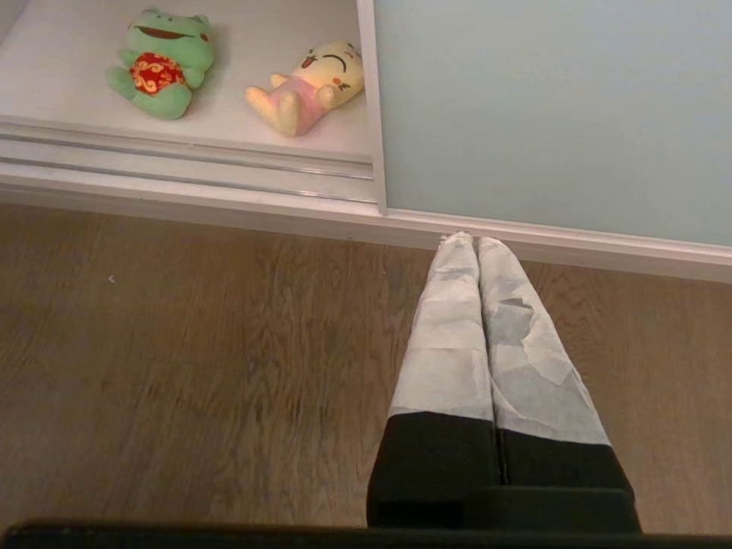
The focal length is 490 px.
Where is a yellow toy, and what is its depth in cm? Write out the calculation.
Location: (307, 87)
Edges: (296, 66), (326, 115)
Size in the image = √((326 − 296)² + (115 − 66)²) = 57 px
True size ≈ 7.8 cm
Depth = focal length × true size ÷ size in the image = 490 × 7.8 ÷ 57 = 67.1 cm
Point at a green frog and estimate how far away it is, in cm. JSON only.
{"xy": [160, 61], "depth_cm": 69.9}
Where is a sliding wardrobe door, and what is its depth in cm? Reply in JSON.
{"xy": [623, 115], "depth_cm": 48.5}
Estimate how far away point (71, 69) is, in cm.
76.3
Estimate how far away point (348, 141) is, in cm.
73.4
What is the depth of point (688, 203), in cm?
60.4
